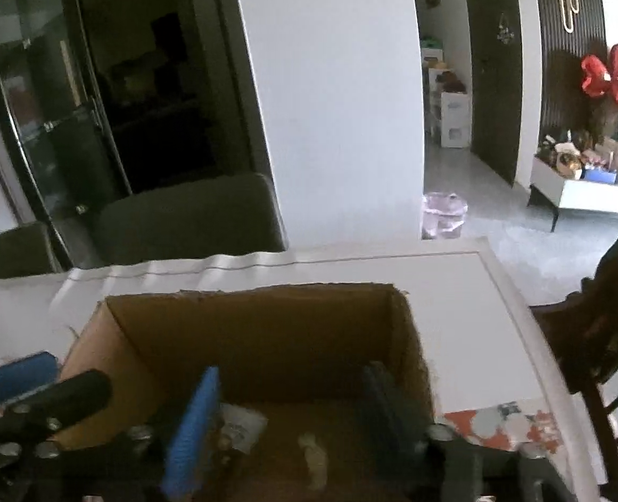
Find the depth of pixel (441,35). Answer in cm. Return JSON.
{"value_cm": 290.2}
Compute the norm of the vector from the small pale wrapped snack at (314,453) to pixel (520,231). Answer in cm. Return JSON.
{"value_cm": 204.8}
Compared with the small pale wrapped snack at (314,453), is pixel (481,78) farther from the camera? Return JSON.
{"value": true}
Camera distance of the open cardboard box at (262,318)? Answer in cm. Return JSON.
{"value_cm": 22.2}
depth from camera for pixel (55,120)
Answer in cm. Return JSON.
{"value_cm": 117.6}
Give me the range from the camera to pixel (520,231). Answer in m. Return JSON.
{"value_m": 1.763}
